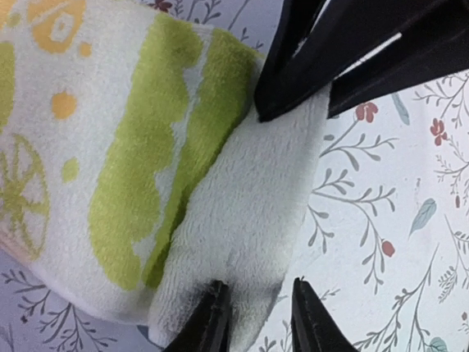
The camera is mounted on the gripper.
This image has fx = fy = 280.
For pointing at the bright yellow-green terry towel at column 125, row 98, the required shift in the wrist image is up.
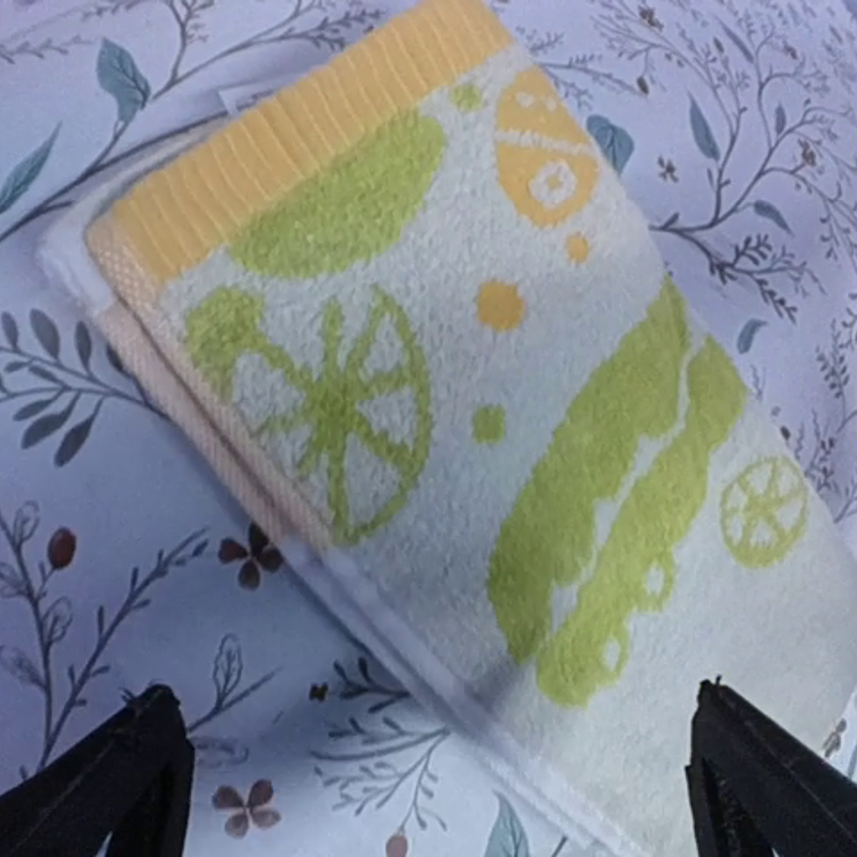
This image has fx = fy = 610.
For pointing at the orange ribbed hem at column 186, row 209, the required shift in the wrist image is up.
